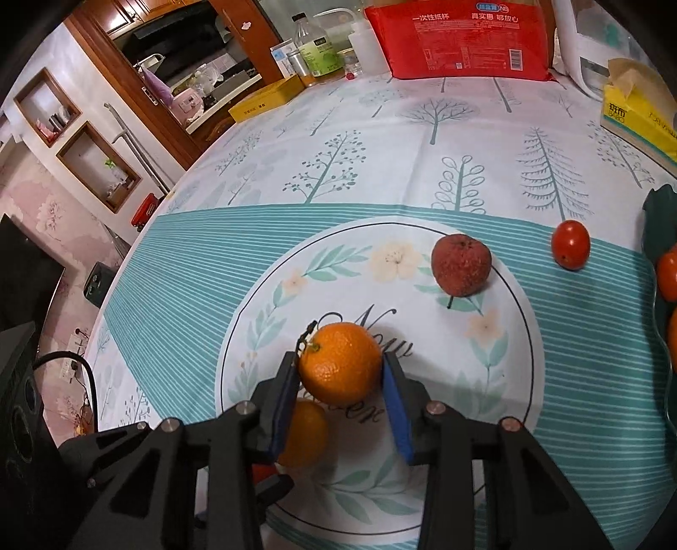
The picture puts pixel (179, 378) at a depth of 18 cm.
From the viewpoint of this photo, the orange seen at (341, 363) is 10 cm away.
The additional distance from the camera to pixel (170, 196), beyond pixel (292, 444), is 34 cm.
